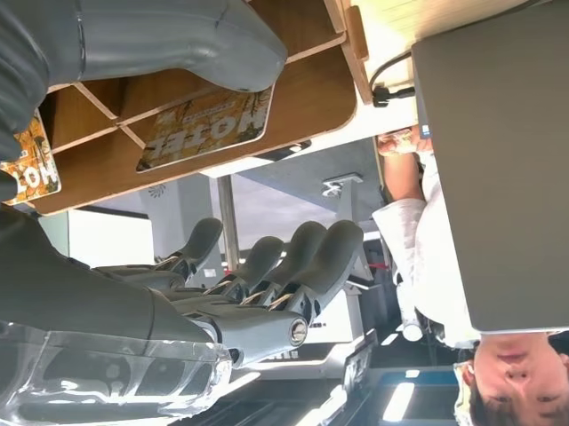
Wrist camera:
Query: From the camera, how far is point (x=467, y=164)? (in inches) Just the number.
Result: 10.3
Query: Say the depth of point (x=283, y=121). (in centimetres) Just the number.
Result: 16.2
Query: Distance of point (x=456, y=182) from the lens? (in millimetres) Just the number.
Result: 260
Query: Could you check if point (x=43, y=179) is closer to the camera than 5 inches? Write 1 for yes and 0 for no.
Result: 0
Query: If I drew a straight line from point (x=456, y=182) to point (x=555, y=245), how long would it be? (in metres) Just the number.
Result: 0.068
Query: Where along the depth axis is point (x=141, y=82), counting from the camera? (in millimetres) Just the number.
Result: 160
